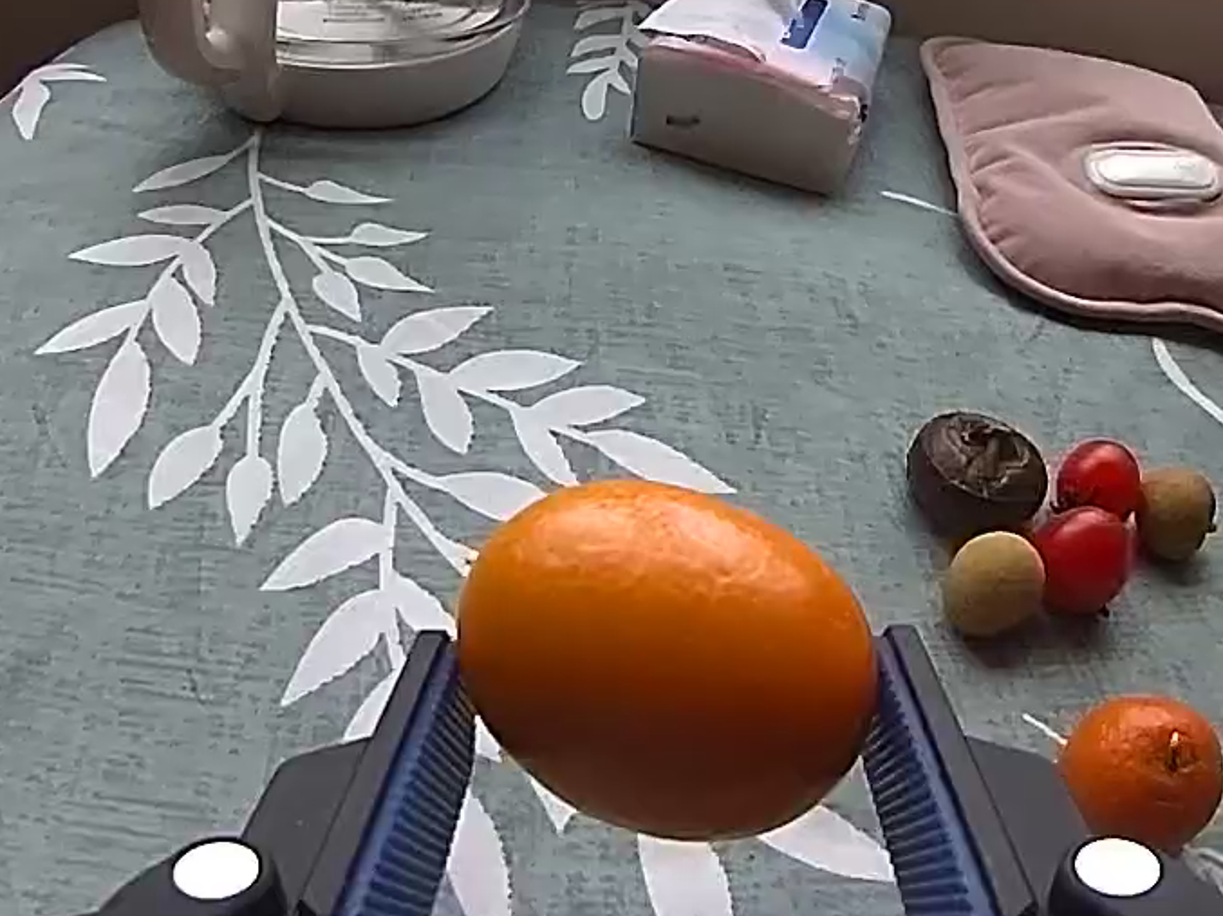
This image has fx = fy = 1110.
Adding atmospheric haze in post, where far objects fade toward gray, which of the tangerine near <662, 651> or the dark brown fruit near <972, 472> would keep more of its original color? the tangerine
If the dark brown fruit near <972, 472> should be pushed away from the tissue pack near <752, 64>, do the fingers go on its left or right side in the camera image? left
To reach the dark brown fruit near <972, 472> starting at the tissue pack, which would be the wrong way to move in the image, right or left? left
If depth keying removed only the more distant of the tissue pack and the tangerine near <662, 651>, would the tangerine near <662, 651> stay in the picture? yes
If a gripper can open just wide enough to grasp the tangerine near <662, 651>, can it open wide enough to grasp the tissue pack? no
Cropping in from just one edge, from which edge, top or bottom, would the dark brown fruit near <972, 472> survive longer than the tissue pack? top
